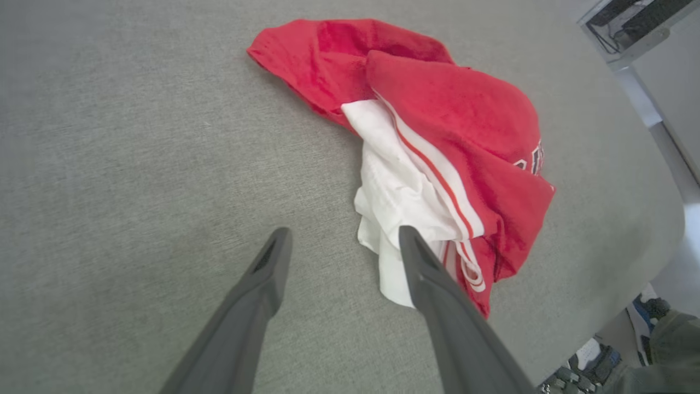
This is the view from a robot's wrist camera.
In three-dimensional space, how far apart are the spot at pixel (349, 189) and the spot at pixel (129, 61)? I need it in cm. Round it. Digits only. 20
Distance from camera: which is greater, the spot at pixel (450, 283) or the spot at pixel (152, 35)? spot at pixel (152, 35)
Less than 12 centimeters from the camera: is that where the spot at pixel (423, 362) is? nope
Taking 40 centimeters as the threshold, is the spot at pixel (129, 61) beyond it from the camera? nope
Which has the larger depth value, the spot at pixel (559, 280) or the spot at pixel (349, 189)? spot at pixel (559, 280)
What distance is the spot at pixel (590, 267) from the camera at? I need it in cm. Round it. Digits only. 27
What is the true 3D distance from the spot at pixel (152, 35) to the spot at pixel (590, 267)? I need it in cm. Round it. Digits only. 47
